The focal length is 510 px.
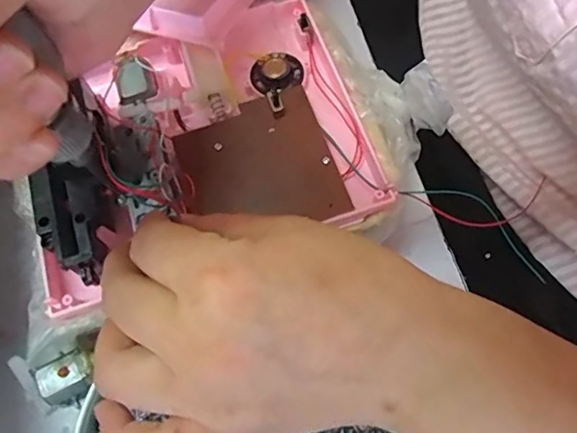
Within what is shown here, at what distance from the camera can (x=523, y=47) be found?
0.26 m

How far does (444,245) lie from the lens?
0.877ft

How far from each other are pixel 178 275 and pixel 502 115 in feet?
0.83

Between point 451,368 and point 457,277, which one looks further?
point 457,277

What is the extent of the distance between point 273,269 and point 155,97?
0.14m

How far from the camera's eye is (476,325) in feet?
0.57

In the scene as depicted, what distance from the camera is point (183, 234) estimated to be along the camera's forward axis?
17.6 cm

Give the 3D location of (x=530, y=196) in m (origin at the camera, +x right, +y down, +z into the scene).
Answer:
(0.145, -0.012, 0.306)

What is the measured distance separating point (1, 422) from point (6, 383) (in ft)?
0.06

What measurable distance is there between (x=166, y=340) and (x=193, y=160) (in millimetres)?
109

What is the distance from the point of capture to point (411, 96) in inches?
10.48

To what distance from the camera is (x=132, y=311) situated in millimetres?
181

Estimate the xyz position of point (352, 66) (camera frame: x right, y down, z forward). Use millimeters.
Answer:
(34, -79, 270)

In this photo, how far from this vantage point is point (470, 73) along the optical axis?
1.155 feet

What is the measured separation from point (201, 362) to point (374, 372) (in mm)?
57

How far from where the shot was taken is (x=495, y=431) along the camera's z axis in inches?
6.51

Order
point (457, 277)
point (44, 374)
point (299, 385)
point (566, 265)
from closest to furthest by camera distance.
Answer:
point (299, 385) < point (44, 374) < point (457, 277) < point (566, 265)

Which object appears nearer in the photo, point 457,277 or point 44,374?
point 44,374

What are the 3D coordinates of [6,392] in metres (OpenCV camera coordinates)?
(-0.135, 0.084, 0.244)

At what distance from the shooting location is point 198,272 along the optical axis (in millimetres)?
161

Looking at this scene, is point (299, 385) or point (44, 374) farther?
point (44, 374)

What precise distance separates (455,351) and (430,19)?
0.895ft

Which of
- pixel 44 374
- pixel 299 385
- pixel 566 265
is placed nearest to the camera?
pixel 299 385
